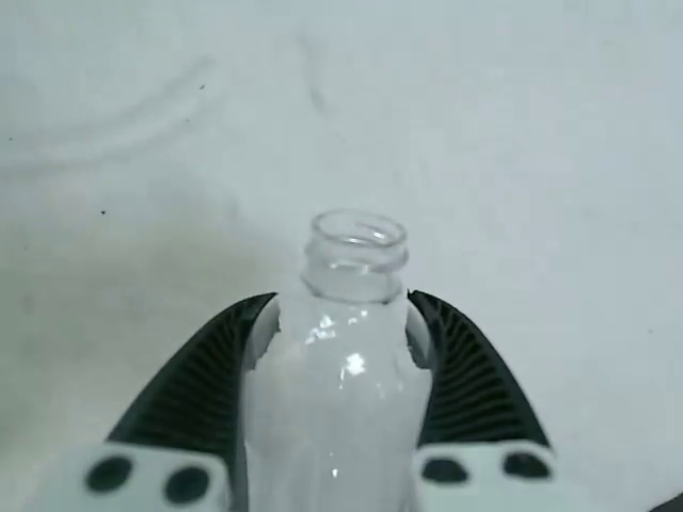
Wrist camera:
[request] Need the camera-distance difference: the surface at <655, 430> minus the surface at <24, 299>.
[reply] 0.039m
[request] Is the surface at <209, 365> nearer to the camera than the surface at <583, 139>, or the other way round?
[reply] the surface at <209, 365>
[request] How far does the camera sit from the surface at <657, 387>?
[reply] 0.202m
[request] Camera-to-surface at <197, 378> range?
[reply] 0.096m
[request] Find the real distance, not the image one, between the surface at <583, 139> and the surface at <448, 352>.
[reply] 0.119m
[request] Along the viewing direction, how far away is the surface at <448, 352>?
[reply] 0.105m
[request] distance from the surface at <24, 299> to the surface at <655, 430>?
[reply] 0.253m
